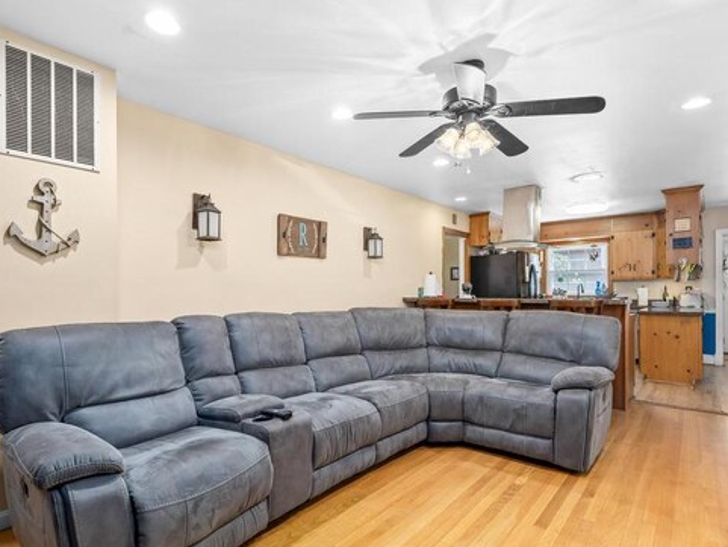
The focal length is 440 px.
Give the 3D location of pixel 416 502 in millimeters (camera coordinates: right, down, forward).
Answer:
(306, 1347, 2524)

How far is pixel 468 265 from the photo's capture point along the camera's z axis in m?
7.33

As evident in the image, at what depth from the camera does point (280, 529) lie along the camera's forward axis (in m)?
2.19

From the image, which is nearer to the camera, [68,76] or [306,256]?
[68,76]

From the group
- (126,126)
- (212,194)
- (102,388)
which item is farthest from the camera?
(212,194)

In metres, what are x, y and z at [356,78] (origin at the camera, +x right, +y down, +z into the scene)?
(-0.06, -1.22, 2.78)

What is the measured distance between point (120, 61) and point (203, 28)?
2.26 feet

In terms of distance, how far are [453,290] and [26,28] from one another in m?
6.02

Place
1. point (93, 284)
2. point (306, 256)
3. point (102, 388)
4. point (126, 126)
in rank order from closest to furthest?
point (102, 388)
point (93, 284)
point (126, 126)
point (306, 256)

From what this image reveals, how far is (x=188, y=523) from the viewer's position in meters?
1.65

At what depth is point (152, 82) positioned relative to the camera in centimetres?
279

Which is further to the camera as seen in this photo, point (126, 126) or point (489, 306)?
point (489, 306)

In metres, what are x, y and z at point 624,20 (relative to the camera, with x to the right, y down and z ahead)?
(1.25, -1.21, 2.22)

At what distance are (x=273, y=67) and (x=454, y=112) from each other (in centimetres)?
111

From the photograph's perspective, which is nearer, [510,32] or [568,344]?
[510,32]

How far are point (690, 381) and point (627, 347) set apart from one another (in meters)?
1.95

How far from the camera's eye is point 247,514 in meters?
1.98

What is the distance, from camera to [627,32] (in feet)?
7.63

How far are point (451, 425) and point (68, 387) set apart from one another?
2647 mm

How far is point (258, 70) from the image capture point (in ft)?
8.73

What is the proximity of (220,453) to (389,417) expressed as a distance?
4.68 ft

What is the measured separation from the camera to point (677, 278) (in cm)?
611

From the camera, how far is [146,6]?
2.06 meters
